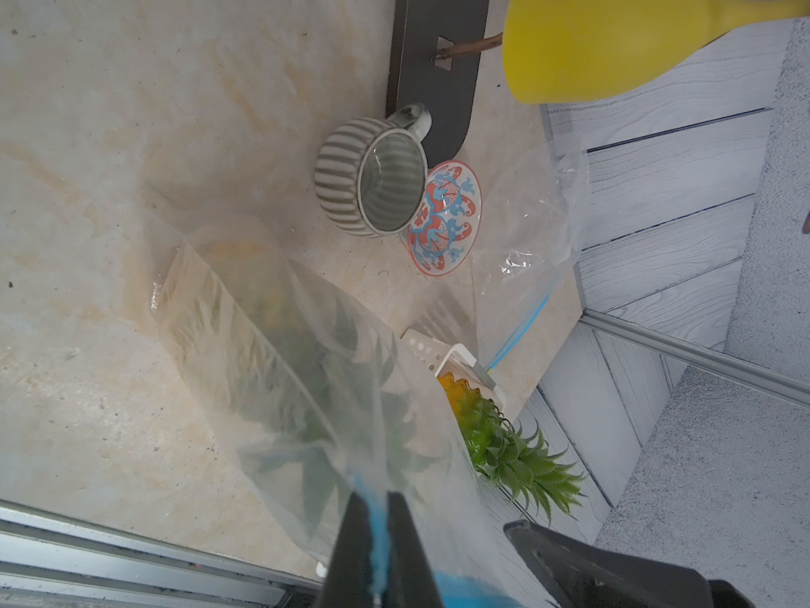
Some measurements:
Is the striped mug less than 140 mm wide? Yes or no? yes
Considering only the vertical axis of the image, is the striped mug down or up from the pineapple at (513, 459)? up
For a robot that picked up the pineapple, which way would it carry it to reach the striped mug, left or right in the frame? left
